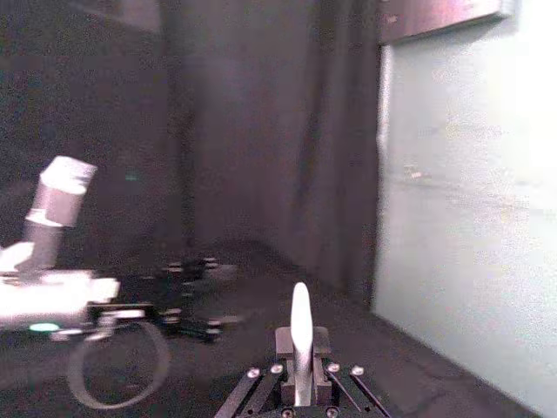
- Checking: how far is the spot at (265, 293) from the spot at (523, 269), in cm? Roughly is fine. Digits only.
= 47
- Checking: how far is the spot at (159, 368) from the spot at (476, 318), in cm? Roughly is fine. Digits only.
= 62
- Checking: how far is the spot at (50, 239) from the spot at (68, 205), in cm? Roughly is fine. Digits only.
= 4
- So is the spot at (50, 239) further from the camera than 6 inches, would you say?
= Yes.
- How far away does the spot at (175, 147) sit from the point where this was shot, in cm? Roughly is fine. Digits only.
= 76
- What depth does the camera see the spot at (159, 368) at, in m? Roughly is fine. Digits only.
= 0.42
